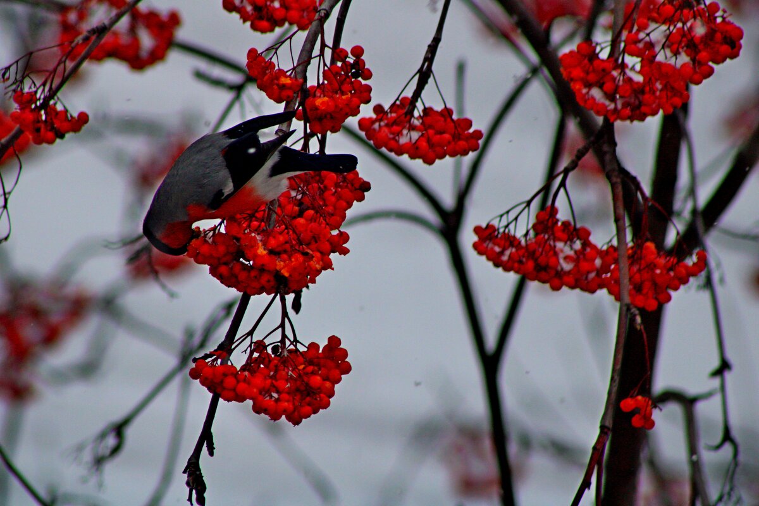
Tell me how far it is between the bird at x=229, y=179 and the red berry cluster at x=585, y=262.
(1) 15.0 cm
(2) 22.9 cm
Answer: 2
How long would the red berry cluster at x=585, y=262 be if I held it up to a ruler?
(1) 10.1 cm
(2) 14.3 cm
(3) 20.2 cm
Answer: 2
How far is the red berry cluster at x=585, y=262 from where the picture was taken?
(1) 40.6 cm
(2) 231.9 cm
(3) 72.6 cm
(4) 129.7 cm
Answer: 3
